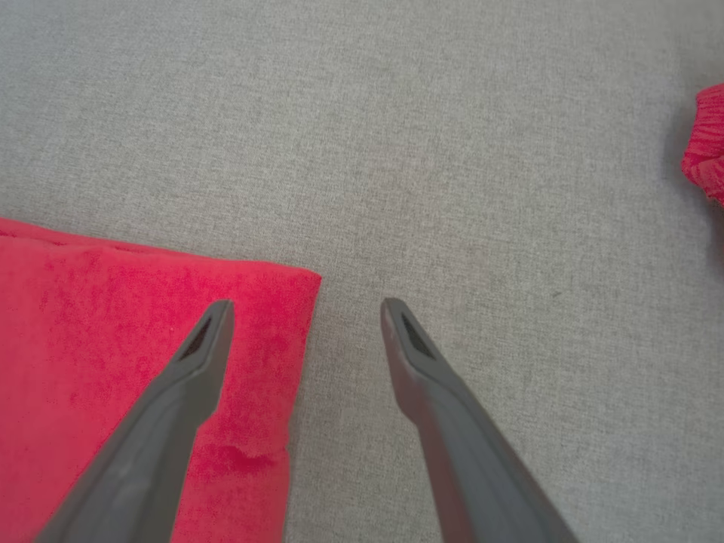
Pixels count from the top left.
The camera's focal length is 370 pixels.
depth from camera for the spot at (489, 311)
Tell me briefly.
Depth: 17.9 cm.
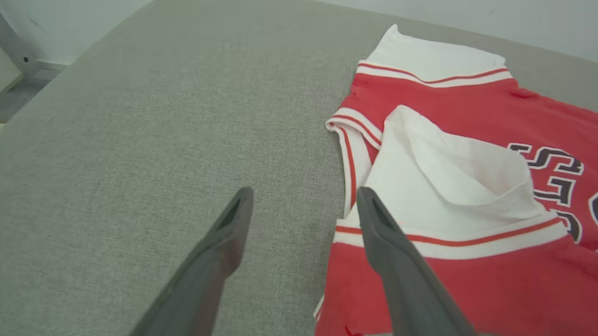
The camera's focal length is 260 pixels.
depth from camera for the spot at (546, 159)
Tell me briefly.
Depth: 20.0 cm.
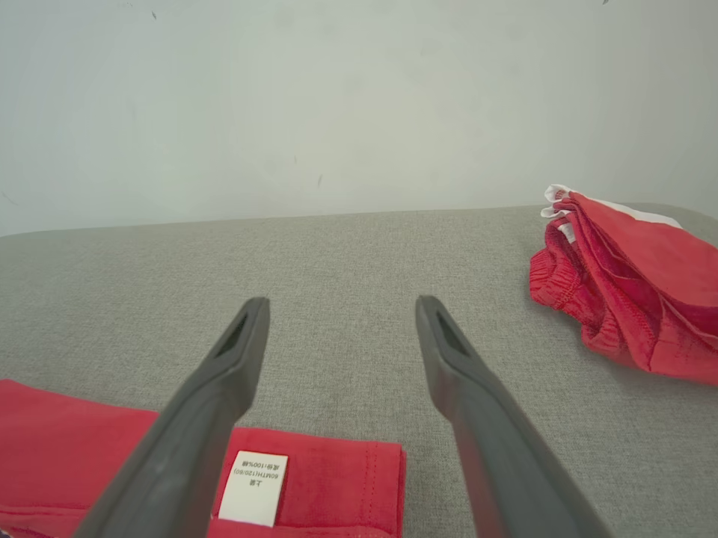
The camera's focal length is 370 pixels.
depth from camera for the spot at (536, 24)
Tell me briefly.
Depth: 45.6 cm.
